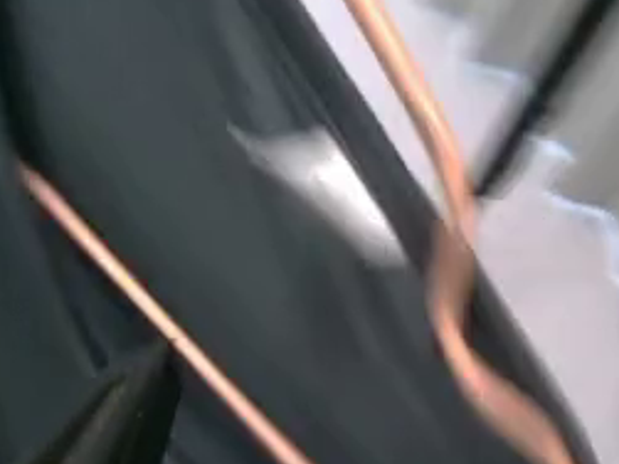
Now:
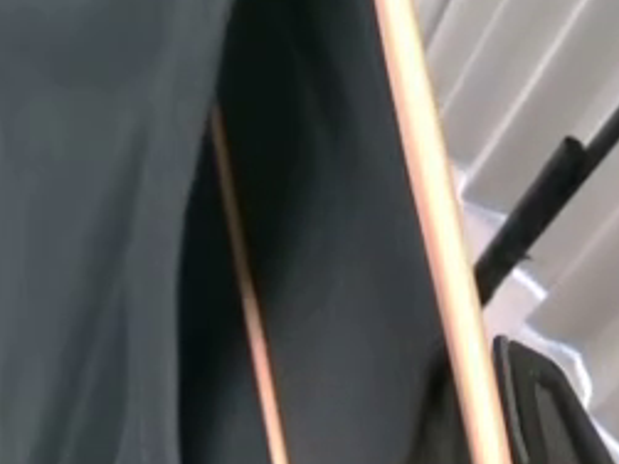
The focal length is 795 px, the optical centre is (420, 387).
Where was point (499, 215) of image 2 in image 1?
[507, 74]
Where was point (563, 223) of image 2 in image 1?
[582, 73]
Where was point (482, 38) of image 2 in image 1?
out of view
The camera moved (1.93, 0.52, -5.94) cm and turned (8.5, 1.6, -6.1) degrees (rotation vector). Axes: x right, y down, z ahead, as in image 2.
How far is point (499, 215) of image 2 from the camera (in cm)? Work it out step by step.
In image 1: (507, 74)
Lens distortion: small
Without the rotation = (507, 74) rotated by (-8.5, -1.6, 6.1) degrees = (506, 213)
Parallax in x = 506 - 499 = 7 px, too small to triangulate
Depth: about 182.8 cm
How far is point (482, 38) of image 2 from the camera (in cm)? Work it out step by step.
In image 1: out of view, so can't triangulate
Depth: about 172.2 cm
